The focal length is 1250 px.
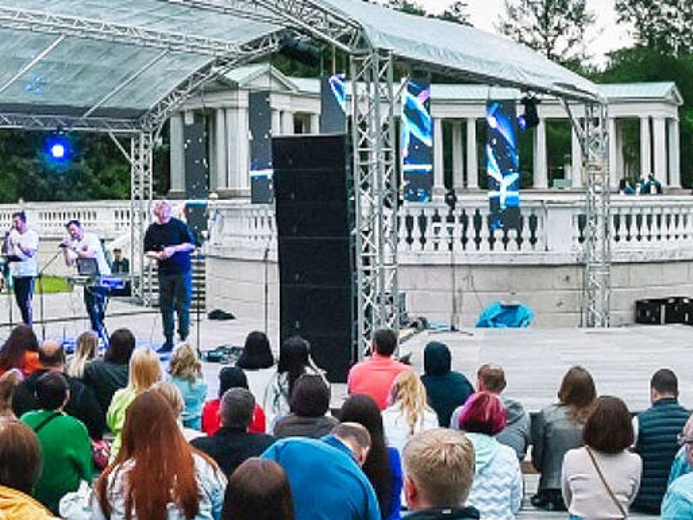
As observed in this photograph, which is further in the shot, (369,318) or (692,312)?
(692,312)

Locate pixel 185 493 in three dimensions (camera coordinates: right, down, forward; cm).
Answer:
(-66, 97, 517)

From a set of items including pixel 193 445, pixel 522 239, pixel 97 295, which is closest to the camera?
pixel 193 445

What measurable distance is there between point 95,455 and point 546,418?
279 centimetres

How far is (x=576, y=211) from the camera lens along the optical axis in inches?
814

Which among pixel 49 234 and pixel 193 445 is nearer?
pixel 193 445

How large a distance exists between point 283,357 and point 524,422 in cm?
178

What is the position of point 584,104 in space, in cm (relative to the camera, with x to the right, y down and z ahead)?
(396, -258, 2093)

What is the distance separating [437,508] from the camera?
3.81 metres

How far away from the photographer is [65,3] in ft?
63.3

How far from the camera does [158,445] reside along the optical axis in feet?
16.7

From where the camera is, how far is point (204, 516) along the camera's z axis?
5.33 m

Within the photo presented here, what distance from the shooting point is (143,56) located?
23.1 metres

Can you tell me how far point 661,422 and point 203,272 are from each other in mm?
20142

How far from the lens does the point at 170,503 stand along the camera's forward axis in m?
5.18

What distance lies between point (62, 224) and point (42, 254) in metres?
2.51

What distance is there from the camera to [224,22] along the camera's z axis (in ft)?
68.9

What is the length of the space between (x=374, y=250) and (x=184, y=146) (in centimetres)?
3108

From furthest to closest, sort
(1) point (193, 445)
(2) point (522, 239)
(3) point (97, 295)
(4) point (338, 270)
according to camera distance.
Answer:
(2) point (522, 239) > (3) point (97, 295) > (4) point (338, 270) > (1) point (193, 445)

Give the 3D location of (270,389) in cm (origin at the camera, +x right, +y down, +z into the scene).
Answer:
(-67, 115, 1112)

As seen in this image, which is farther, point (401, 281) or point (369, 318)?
point (401, 281)

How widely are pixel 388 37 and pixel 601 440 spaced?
9.86m

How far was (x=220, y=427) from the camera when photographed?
632 cm
